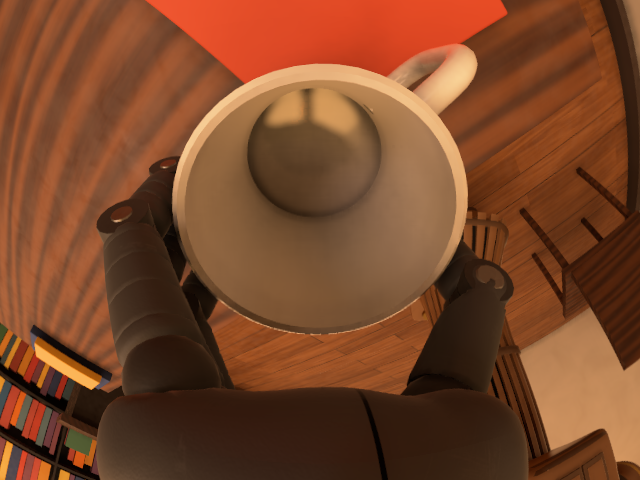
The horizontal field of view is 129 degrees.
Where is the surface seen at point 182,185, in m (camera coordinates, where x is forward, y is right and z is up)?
(0.071, -0.038, 0.015)

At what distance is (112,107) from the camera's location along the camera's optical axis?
19.2cm

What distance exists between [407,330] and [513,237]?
0.919 metres

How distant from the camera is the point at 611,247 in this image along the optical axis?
695mm

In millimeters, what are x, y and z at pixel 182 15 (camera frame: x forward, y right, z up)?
(133, -92, 150)

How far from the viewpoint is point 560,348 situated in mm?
1938

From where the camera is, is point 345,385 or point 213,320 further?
point 345,385

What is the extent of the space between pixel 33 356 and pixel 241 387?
3.017 meters

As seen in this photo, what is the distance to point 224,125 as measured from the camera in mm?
74

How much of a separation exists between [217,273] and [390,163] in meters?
0.102

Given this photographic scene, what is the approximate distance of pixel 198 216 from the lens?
88 mm

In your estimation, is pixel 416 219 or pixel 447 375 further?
pixel 416 219

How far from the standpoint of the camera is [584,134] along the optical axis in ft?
2.856

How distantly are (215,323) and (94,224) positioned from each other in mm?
227

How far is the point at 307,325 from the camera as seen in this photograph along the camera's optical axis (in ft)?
0.336

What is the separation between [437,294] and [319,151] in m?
0.922

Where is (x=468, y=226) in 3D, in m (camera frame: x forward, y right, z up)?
(0.878, 0.505, 0.046)

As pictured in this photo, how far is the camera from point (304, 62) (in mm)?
163

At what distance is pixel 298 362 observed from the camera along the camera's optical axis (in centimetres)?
205.3

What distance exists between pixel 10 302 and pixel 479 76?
1035 mm

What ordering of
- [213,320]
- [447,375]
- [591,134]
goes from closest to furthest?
1. [447,375]
2. [213,320]
3. [591,134]

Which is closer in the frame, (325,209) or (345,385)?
(325,209)

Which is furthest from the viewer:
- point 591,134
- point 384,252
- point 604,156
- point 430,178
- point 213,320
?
point 604,156
